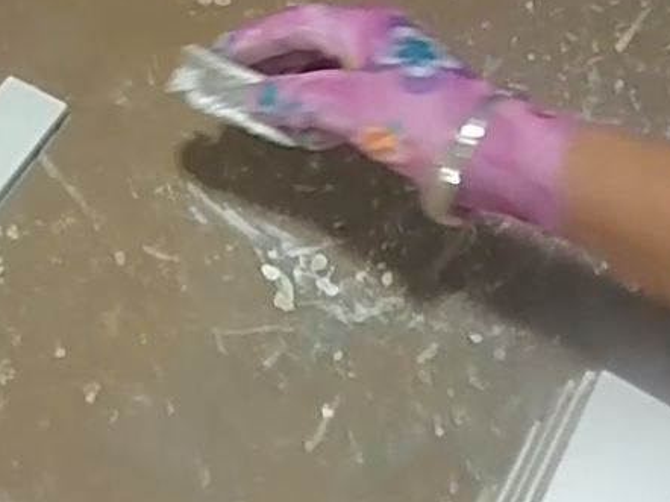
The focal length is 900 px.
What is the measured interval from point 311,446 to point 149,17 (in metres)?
0.279

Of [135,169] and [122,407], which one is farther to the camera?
[135,169]

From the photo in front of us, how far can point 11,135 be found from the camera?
48.8cm

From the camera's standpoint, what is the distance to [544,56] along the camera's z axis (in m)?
0.554

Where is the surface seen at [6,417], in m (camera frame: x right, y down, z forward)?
(-0.160, 0.081, 0.439)

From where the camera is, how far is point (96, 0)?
548mm

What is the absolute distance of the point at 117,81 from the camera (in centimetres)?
52.2

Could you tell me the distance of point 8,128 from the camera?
0.489 meters

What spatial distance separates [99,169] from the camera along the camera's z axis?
1.633 ft

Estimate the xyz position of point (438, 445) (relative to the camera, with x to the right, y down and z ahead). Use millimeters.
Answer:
(50, 93, 448)

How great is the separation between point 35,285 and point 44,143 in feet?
0.274

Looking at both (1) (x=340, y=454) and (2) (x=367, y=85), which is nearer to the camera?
(2) (x=367, y=85)

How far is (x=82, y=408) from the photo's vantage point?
1.450 feet

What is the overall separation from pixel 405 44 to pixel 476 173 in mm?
63

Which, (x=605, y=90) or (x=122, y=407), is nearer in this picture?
(x=122, y=407)

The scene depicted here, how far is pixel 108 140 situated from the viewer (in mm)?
506

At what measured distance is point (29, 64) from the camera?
20.56 inches

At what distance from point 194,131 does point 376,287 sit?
0.139 meters

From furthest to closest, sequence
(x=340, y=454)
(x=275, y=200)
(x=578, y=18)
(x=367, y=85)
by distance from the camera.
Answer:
1. (x=578, y=18)
2. (x=275, y=200)
3. (x=340, y=454)
4. (x=367, y=85)

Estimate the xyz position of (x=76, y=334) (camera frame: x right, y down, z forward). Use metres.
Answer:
(-0.132, 0.042, 0.458)

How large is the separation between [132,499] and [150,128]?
0.674ft

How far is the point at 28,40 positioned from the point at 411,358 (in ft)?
0.972

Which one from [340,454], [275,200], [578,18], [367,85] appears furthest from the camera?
[578,18]
